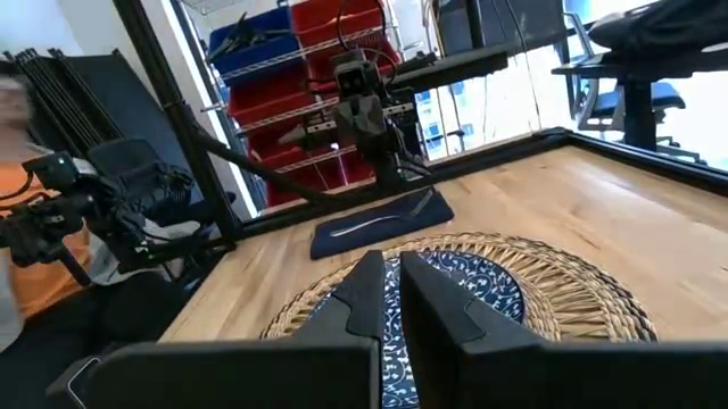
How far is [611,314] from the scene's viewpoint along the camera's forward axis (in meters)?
0.291

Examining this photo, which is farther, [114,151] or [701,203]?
[114,151]

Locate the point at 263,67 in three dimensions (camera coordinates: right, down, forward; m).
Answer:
(-0.725, -0.985, 2.617)

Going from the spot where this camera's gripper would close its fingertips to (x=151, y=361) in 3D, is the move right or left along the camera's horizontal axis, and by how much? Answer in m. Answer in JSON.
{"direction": "left", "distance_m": 0.031}

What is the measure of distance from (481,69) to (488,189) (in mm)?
693

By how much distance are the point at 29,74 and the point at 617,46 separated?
3.047 metres

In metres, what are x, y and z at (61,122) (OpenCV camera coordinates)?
(-1.918, -0.526, 2.302)

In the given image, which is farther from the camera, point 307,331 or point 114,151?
point 114,151

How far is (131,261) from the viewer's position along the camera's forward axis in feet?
2.669

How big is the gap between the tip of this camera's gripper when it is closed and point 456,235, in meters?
0.411

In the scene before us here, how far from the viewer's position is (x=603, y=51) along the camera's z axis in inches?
47.34

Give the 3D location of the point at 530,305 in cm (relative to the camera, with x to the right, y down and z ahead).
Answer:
(15.2, 9.2, 33.5)

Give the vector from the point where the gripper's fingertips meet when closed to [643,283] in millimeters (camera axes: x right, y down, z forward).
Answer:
(235, 51, 211)

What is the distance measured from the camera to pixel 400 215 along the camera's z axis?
0.648 meters

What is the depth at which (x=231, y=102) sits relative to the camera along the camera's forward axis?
273.6cm

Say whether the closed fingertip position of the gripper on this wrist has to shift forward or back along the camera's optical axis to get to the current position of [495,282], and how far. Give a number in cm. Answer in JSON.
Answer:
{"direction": "forward", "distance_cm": 23.6}

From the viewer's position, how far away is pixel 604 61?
1166 millimetres

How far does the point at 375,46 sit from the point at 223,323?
8.159 feet

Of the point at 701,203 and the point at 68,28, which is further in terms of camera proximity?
the point at 68,28

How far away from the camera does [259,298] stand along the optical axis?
20.52 inches

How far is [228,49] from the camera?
2599mm

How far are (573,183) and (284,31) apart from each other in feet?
8.347

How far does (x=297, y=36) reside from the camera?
257.7cm

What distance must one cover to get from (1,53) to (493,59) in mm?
2771

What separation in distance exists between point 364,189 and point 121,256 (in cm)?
56.1

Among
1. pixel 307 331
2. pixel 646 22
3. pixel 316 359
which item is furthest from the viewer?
pixel 646 22

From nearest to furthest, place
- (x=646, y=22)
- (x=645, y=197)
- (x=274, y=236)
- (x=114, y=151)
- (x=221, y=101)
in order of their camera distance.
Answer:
(x=645, y=197) → (x=274, y=236) → (x=646, y=22) → (x=114, y=151) → (x=221, y=101)
